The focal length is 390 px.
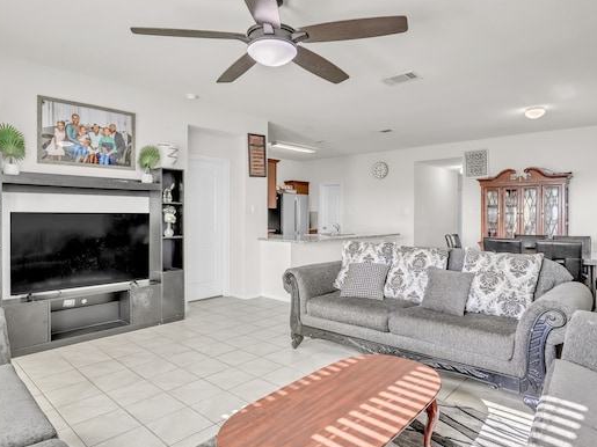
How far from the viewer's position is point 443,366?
8.84 ft

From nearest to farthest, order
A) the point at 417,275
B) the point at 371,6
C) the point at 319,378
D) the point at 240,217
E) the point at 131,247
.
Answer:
the point at 319,378
the point at 371,6
the point at 417,275
the point at 131,247
the point at 240,217

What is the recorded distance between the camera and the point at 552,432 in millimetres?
1436

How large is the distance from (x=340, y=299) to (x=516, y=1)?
2.56m

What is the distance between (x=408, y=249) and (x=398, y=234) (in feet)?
14.5

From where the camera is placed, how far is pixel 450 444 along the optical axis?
2057 mm

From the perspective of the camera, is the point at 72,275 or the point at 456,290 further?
the point at 72,275

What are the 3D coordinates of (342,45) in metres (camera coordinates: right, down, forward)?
(0.37, -1.51, 3.30)

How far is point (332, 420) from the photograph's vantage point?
1598 mm

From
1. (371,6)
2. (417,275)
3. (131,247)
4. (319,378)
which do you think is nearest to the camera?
(319,378)

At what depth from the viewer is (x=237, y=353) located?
11.3ft

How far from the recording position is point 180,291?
4.51 m

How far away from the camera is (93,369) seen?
3.12 meters

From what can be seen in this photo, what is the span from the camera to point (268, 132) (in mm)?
6235

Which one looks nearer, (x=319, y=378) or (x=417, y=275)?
(x=319, y=378)

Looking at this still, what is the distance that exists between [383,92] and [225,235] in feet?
9.59

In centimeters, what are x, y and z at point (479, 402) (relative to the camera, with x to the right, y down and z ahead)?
(117, 115, 253)

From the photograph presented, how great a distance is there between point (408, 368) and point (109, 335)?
313 centimetres

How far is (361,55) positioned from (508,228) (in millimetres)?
4568

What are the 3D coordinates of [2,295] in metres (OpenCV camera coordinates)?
(-2.62, 0.64, 3.52)

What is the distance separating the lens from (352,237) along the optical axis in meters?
6.41

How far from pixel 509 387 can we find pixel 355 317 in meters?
1.14

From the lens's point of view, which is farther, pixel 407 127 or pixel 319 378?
pixel 407 127
